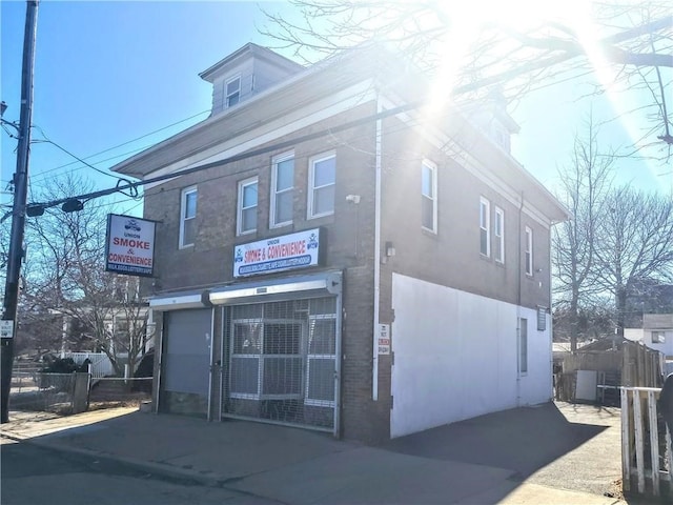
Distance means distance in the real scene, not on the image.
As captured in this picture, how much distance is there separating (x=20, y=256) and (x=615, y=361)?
2049 centimetres

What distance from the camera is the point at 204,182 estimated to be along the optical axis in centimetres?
1586

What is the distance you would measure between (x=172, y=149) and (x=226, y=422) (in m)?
7.43

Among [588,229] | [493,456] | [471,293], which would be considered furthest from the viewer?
[588,229]

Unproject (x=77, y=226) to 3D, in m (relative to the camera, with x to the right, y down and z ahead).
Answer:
(-10.01, -0.99, 23.77)

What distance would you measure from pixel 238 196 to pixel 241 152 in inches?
42.1

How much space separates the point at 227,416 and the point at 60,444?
11.4 ft

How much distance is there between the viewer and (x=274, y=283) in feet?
41.8

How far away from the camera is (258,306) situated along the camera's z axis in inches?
538

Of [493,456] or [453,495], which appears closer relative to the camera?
[453,495]

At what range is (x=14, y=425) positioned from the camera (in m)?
14.7

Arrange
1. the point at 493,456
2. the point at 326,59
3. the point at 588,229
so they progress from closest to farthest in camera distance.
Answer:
the point at 326,59 → the point at 493,456 → the point at 588,229

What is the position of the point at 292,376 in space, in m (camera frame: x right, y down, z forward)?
(-0.92, 2.59, 12.91)

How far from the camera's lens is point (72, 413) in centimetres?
1641

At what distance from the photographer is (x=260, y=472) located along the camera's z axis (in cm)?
920

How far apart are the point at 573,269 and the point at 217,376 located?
24713 millimetres

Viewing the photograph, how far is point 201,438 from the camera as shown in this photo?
12.1 m

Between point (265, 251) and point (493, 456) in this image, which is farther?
point (265, 251)

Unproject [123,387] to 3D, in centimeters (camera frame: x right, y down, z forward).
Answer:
(-697, 442, 2014)

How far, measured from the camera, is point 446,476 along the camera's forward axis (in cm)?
862

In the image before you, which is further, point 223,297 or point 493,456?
point 223,297

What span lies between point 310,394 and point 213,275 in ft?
14.1

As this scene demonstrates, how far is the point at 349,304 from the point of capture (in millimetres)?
11695
